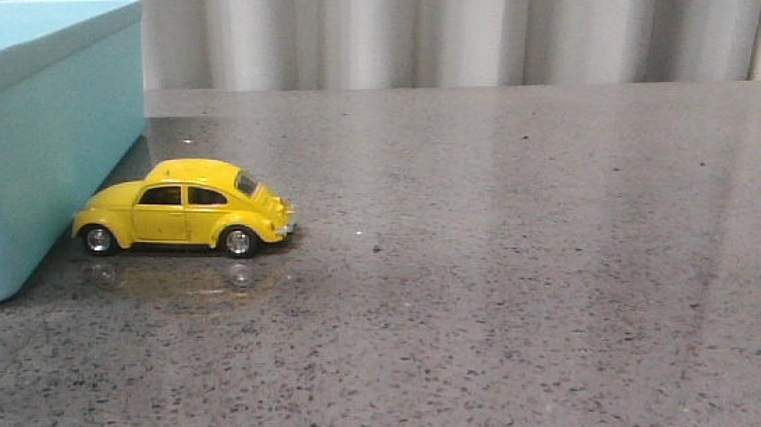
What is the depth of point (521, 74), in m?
0.80
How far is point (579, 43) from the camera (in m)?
0.74
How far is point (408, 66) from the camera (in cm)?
80.0
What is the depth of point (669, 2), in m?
0.76
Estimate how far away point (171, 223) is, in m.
0.33
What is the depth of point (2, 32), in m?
0.53
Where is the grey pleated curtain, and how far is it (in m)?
(366, 3), 0.690 m
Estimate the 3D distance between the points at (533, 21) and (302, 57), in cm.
26.6
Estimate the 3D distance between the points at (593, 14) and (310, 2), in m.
0.30
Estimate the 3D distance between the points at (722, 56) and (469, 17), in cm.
26.3
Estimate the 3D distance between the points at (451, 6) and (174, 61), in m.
0.30
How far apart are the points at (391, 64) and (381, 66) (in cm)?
1.6
